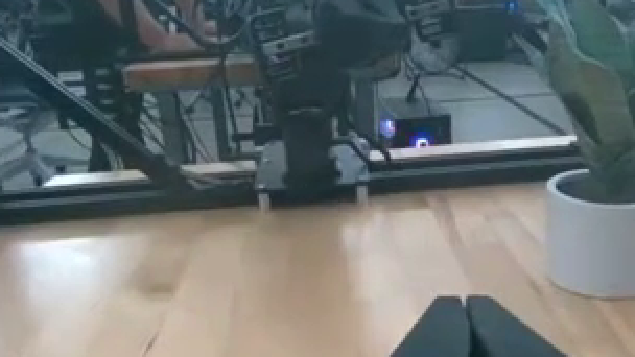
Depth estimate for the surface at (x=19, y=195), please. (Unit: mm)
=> 796 mm
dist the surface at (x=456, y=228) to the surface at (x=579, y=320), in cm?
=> 19.8 cm
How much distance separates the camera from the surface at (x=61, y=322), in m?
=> 0.532 m
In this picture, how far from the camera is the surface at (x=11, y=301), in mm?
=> 574 mm
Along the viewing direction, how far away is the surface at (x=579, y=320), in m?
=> 0.454 m
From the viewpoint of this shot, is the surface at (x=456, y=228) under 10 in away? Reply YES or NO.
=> NO
